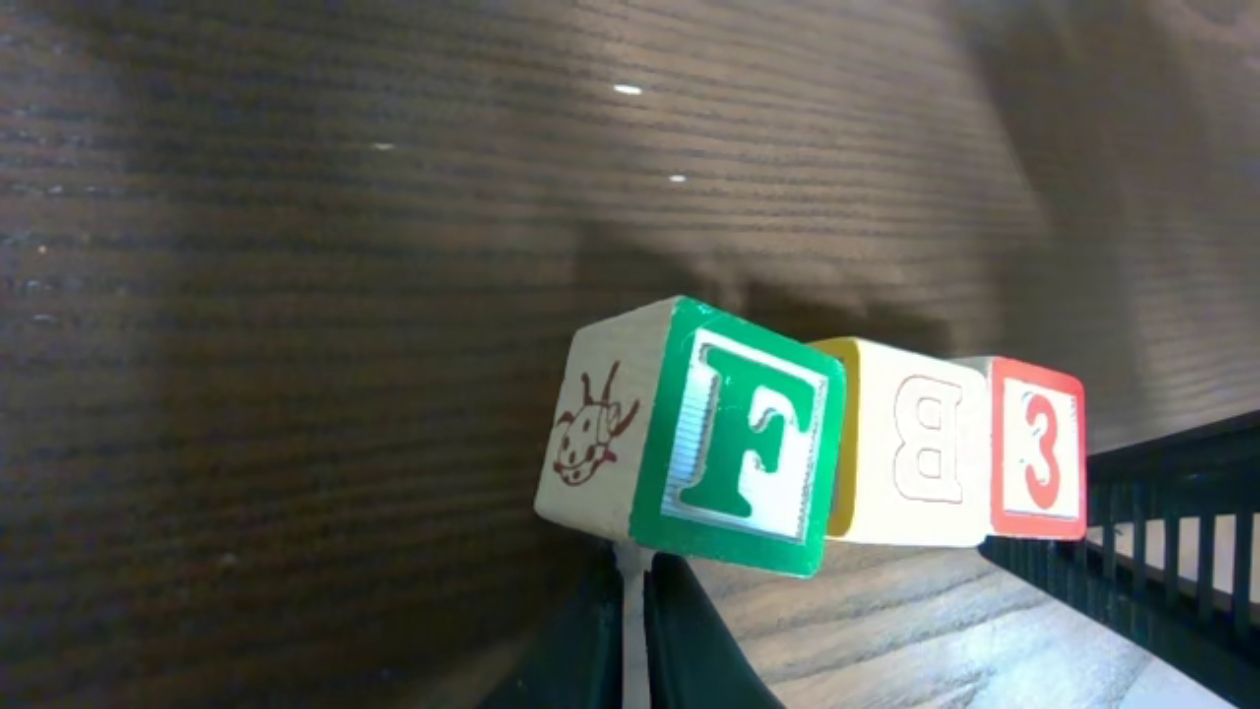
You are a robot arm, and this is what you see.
If the pale block located at column 912, row 491 were pushed directly away from the green-faced cube located at column 690, row 465, would it move to the right or left in the image?

Right.

Assuming the lens faces north, is the green-faced cube located at column 690, row 465 west or east of the red-faced cube located at column 1034, row 392?

West.

